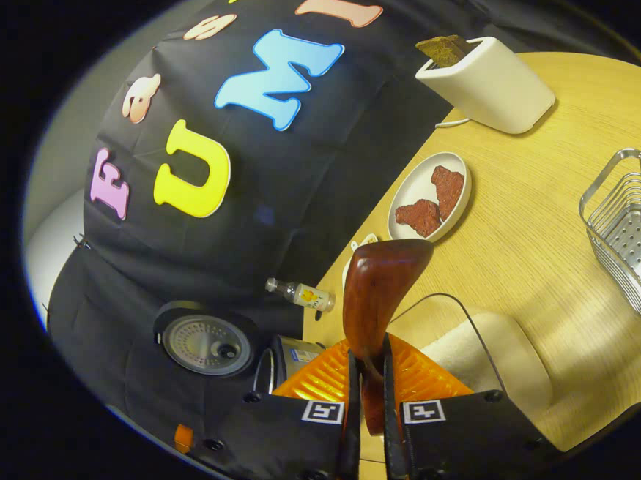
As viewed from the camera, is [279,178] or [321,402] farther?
[279,178]

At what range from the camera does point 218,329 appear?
43.2cm

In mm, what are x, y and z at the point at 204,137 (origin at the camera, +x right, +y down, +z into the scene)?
(-412, -375, 644)

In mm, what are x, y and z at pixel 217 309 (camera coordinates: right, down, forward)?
(-218, 157, 432)

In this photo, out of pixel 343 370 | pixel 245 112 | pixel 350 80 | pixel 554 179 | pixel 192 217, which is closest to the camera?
pixel 343 370

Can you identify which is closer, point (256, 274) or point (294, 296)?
point (294, 296)

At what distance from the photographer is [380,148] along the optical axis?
0.649 m

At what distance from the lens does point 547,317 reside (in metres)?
0.132

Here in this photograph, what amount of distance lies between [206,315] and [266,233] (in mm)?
447

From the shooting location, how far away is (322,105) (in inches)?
23.42

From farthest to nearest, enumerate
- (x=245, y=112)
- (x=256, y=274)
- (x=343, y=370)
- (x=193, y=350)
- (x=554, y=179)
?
(x=256, y=274) > (x=245, y=112) > (x=193, y=350) > (x=554, y=179) > (x=343, y=370)

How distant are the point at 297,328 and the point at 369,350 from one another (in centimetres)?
101.6

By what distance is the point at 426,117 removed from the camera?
578mm

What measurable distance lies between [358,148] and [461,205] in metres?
0.457

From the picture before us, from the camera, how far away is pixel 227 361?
0.457 m

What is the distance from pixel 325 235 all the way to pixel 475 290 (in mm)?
600

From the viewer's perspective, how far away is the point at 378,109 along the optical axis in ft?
1.921

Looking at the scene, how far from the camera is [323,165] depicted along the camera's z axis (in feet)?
2.261

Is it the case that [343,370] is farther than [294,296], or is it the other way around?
[294,296]

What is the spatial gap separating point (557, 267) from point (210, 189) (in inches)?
34.80

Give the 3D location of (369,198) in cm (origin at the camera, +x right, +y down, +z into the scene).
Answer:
(15.6, -15.3, 73.5)

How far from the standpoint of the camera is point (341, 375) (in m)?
0.090
